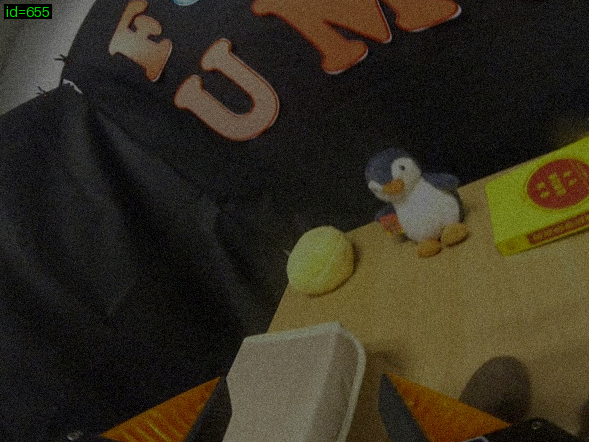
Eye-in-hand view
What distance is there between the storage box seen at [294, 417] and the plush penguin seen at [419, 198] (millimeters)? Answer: That's roughly 451 millimeters.
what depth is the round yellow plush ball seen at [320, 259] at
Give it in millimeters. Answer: The camera is 632 millimeters from the round yellow plush ball seen at [320, 259].
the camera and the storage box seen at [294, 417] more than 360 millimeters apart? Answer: Nope
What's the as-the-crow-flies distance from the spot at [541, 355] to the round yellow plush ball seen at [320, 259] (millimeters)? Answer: Best guess: 473 millimeters.
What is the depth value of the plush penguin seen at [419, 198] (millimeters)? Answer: Maybe 517 millimeters.
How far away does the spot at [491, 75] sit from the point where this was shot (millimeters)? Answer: Roughly 476 millimeters.
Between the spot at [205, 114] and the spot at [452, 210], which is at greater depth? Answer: That's the spot at [205, 114].
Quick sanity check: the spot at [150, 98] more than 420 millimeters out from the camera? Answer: Yep
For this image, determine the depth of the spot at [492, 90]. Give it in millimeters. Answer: Looks like 501 millimeters.
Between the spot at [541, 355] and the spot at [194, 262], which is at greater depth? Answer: That would be the spot at [194, 262].
